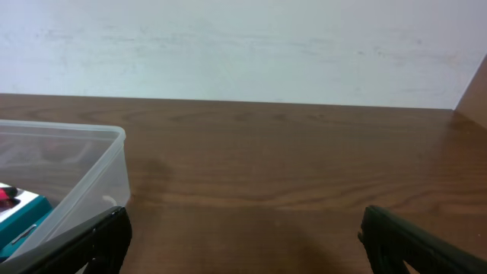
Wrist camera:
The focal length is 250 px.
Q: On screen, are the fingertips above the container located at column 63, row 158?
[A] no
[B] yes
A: A
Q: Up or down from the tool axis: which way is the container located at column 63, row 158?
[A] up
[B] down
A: B
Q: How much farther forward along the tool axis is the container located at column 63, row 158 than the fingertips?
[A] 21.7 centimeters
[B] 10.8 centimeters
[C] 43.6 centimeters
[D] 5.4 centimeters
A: A
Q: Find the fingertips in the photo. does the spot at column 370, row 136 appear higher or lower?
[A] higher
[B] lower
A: A
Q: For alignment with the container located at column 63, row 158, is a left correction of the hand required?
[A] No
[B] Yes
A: B
